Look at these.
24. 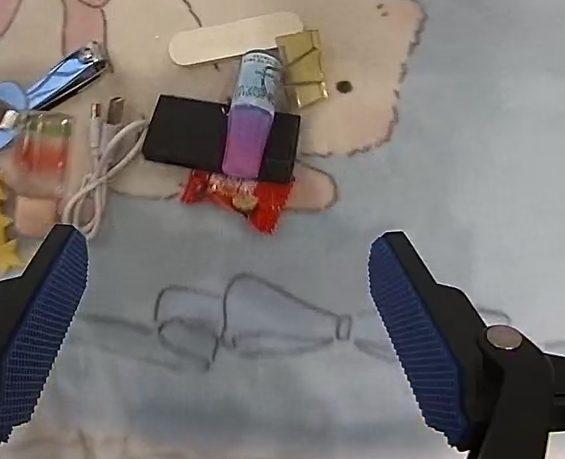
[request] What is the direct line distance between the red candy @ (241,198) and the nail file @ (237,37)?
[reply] 7.5 cm
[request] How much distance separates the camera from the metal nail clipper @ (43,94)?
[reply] 21.9 cm
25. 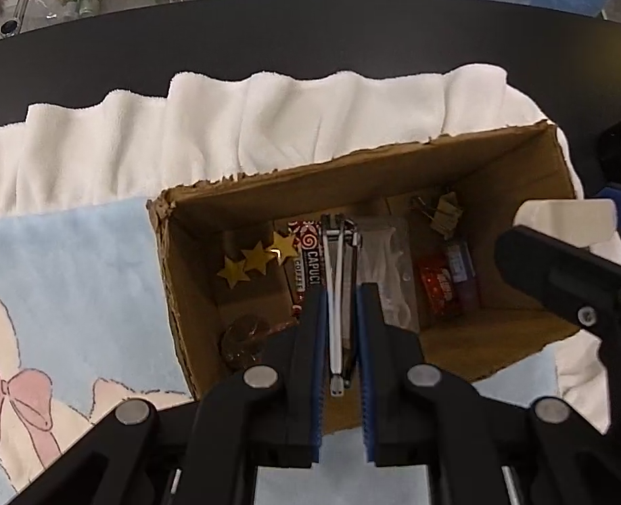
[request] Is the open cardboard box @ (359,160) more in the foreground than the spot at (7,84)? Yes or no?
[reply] Yes
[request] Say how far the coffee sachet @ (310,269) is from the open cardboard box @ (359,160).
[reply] 12.6 cm
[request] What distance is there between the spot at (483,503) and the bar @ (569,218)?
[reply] 10.6 cm
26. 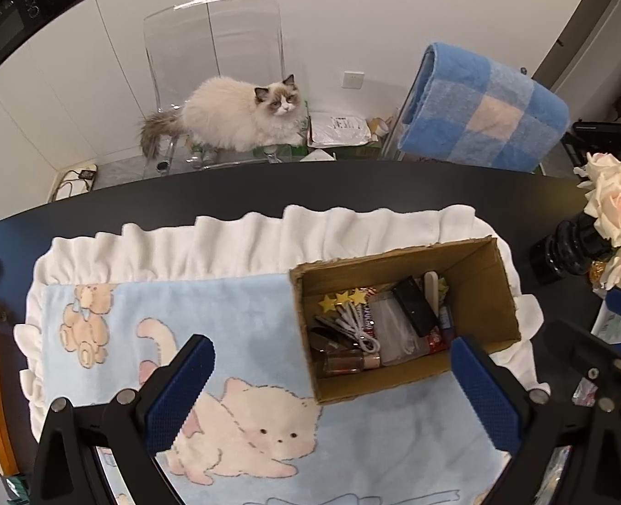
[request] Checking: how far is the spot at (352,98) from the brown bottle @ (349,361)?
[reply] 119.3 cm
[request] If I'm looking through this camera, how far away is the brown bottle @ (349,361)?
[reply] 29.4 cm
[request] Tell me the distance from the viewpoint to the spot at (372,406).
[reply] 29.6 cm
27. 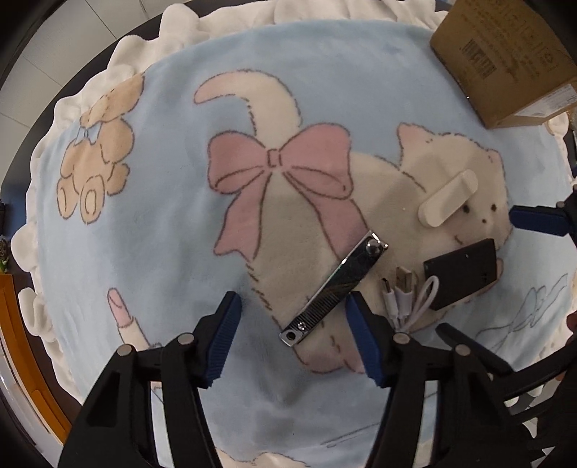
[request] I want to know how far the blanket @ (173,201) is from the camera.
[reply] 11.8 cm
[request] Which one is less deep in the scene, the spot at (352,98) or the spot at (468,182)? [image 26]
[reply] The spot at (468,182)
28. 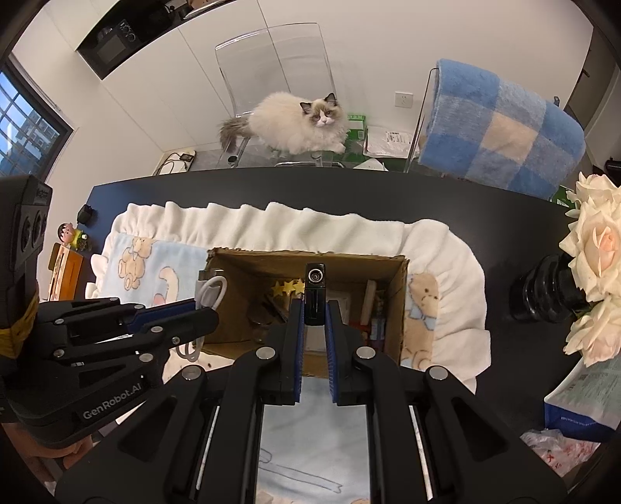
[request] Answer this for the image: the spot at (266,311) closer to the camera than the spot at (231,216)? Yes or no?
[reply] Yes
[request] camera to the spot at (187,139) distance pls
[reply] 150.9 cm
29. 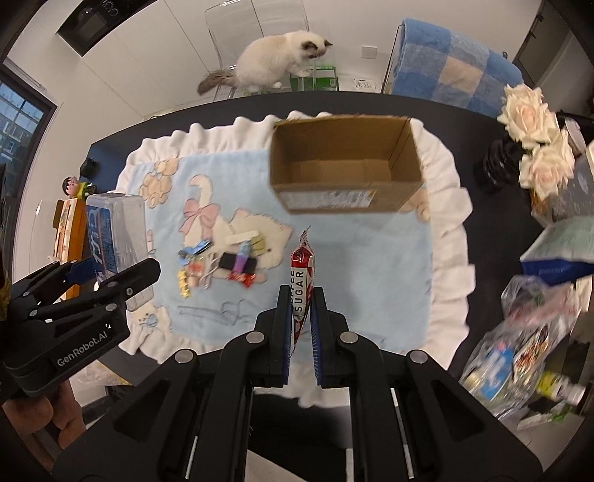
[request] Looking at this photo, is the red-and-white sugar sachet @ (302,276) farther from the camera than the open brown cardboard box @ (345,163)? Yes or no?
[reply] No
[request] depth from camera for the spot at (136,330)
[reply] 40.4 cm
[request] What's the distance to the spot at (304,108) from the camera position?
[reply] 45.7 cm
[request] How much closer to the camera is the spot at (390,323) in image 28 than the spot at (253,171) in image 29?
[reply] 19.6 cm
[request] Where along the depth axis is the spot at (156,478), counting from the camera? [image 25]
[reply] 6.8 cm
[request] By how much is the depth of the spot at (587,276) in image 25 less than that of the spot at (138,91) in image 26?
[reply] 84.5 cm
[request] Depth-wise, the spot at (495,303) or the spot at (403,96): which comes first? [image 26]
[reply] The spot at (495,303)
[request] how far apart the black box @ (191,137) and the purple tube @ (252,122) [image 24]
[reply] 3.6 cm
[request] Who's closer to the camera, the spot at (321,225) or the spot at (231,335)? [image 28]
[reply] The spot at (231,335)
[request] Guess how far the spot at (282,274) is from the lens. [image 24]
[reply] 23.5 cm
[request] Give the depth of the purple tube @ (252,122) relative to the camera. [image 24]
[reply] 20.0 cm
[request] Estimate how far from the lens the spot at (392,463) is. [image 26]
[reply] 26.7 cm
